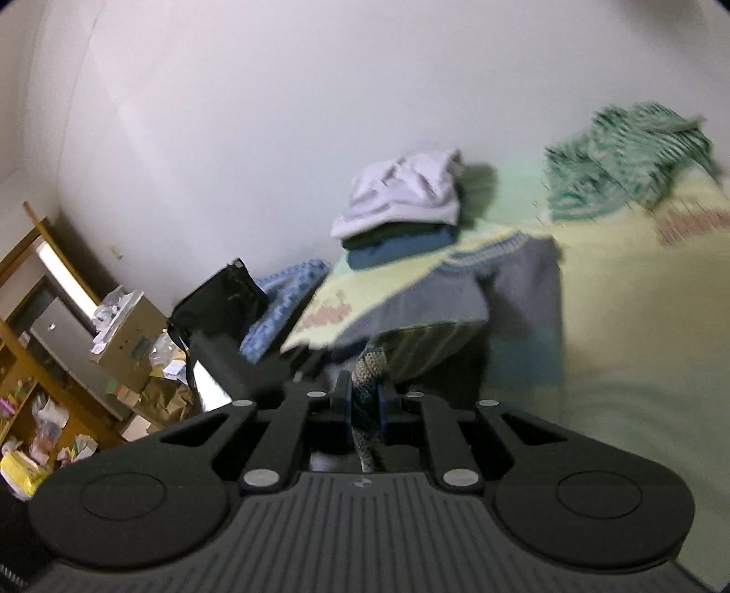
**I'd like the distance from the camera to point (202, 311).**
30.5 inches, roughly.

**From where this photo was taken, how far away is point (78, 224)?**
Roughly 63.1 inches.

**What's the depth of point (568, 84) in this frame?**
That's 18.0 inches.

**Distance of point (212, 272) from the lens?**
About 50.9 inches from the camera.

**what depth is point (363, 24) at**
Depth: 20.4 inches.

**Compute the depth of point (543, 168) in camera coordinates.**
About 22.1 inches from the camera.

**For this image, determine the depth of point (104, 304).**
Its depth is about 46.4 inches.

